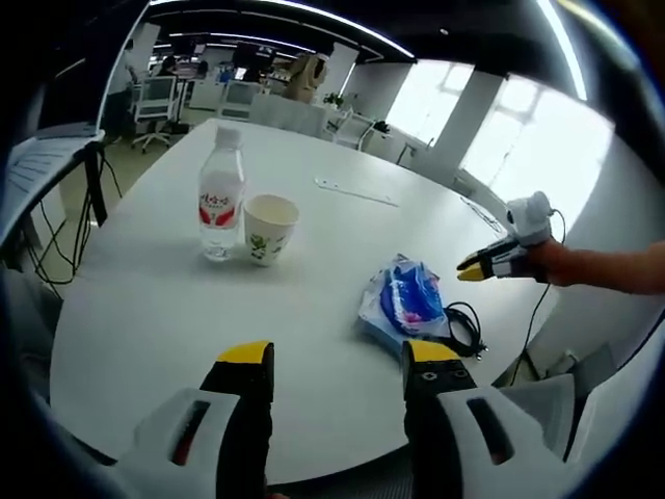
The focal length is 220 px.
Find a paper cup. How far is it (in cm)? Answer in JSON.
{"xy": [268, 228], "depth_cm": 25.0}
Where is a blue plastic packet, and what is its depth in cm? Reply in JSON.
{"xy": [406, 300], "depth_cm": 32.5}
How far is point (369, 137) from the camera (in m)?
3.17
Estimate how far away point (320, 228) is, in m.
0.42
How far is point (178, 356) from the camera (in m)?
0.16
